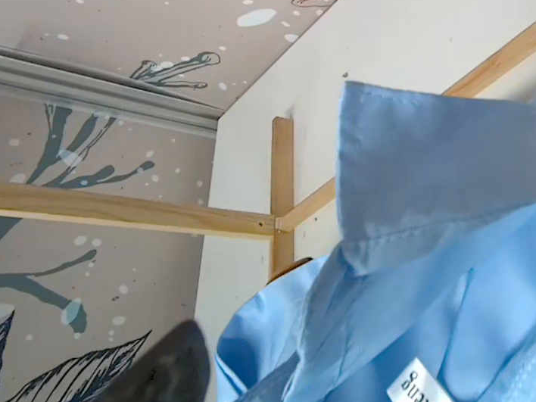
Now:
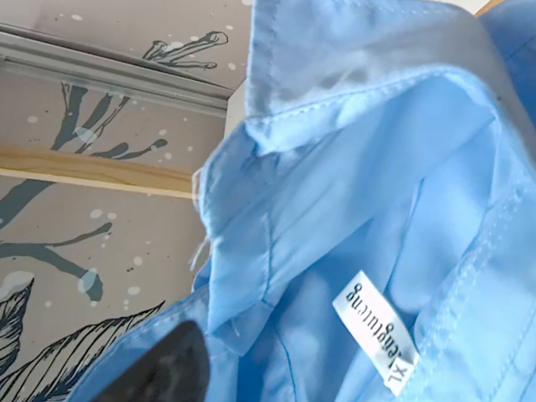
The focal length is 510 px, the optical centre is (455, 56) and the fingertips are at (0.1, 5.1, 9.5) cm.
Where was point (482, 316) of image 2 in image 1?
out of view
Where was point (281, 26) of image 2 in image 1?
[365, 134]
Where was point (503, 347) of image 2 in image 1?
out of view
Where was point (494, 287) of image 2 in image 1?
out of view
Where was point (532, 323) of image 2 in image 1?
out of view
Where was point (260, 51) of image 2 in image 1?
[346, 162]
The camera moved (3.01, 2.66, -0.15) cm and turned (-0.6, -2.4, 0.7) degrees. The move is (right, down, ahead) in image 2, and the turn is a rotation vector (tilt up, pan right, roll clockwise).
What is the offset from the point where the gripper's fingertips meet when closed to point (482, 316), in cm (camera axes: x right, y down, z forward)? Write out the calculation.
Match in image 1: out of view, so can't triangulate
Estimated depth ≈ 15.8 cm
Right of the camera ≈ 0.8 cm
Down from the camera ≈ 7.5 cm
Offset = (right, down, depth) - fingertips = (0.8, 7.5, 15.8) - (0.1, 5.1, 9.5) = (0.7, 2.4, 6.3) cm
Between the fingers? no
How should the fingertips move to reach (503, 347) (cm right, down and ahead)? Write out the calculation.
Match in image 1: out of view, so can't triangulate
Estimated depth ≈ 15.5 cm
Right of the camera ≈ 1.5 cm
Down from the camera ≈ 8.3 cm
Offset = (right, down, depth) - fingertips = (1.5, 8.3, 15.5) - (0.1, 5.1, 9.5) = (1.4, 3.2, 6.0) cm
Between the fingers? no
